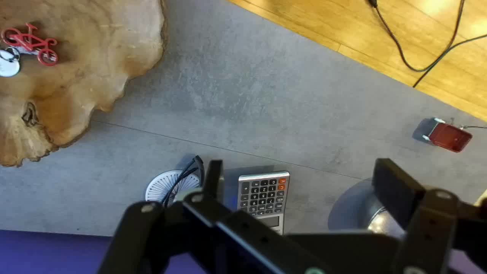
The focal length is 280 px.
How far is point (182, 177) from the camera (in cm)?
48.8
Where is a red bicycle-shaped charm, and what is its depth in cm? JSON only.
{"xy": [31, 41], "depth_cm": 33.0}
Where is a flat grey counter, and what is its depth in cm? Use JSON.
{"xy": [243, 95], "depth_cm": 46.5}
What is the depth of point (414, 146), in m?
0.648
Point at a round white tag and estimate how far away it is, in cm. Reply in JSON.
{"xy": [9, 64], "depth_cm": 33.7}
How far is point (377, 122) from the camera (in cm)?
58.0
